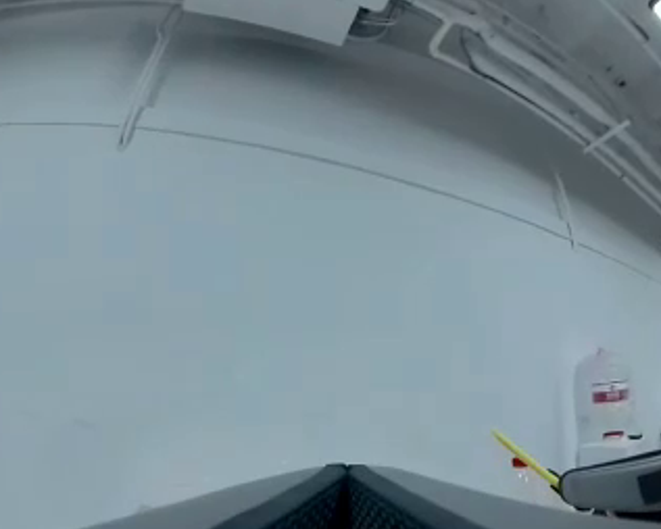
What's the range from the camera to the spot at x=280, y=161?
129.9 cm
how far away is the spot at x=345, y=288 from the camera in this shot
114.6 cm
Which one's further back, the spot at x=599, y=123 or the spot at x=280, y=209?
The spot at x=599, y=123
Tell me the distance between the camera and the spot at x=372, y=340.
109.4 cm
What's the z-distance of the spot at x=326, y=344 from the camera?
103.9 cm
How much distance separates the camera from the spot at x=192, y=186?
113.6 cm
Straight-line distance, the spot at x=345, y=288 to the spot at x=599, y=123?
202.8 cm
